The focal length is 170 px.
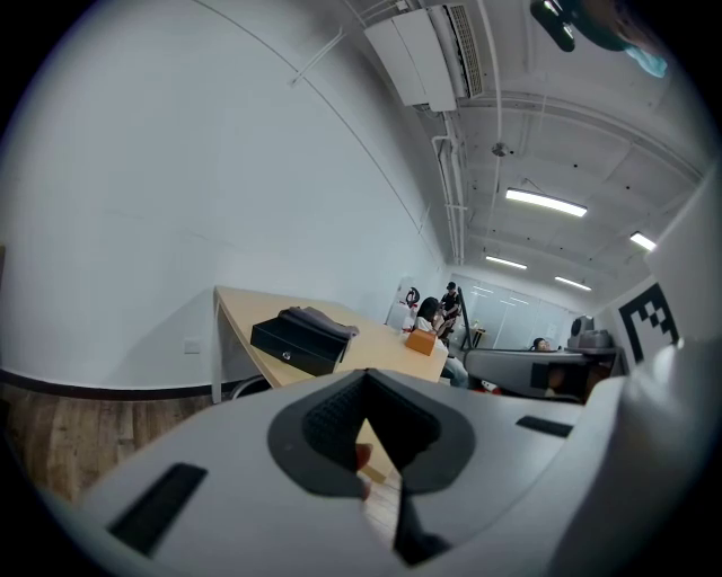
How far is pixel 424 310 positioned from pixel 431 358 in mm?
972

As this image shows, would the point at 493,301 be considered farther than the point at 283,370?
Yes

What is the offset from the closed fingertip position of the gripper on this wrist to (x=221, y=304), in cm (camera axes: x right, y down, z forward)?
(-57.4, 1.1, 45.8)

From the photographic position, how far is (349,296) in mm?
1613

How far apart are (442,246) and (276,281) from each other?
4219mm

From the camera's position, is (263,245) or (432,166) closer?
(263,245)

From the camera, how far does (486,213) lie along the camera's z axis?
3229 mm

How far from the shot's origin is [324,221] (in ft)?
3.715

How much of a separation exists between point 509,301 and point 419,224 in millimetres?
3772

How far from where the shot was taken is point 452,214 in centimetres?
256.7

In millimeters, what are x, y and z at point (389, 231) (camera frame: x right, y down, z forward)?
(307, -652, 1856)

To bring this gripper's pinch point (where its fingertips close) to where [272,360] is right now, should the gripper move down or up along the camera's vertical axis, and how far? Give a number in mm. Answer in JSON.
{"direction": "down", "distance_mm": 121}

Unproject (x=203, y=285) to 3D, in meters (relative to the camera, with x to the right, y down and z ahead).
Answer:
(-0.765, -0.016, 0.644)

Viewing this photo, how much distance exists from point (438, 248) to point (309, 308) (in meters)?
3.889

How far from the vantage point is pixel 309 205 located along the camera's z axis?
100.0 cm

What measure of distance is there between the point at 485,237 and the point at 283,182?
453.3 cm

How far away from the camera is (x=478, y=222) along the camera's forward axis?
144.06 inches

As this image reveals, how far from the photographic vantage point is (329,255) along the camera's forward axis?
1.267 m

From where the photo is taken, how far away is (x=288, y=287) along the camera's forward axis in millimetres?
1059

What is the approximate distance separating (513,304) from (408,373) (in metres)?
5.204

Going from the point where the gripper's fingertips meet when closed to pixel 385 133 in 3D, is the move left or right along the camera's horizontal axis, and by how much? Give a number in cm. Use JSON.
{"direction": "right", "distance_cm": 21.2}

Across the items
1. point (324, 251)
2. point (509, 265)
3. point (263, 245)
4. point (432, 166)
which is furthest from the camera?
point (509, 265)

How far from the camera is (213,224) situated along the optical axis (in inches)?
24.01

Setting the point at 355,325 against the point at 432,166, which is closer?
the point at 355,325

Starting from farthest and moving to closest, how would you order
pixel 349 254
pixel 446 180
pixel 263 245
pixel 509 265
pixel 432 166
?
pixel 509 265
pixel 432 166
pixel 446 180
pixel 349 254
pixel 263 245

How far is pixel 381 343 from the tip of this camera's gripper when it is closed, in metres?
0.706

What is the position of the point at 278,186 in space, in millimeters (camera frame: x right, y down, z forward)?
(-465, -566, 798)
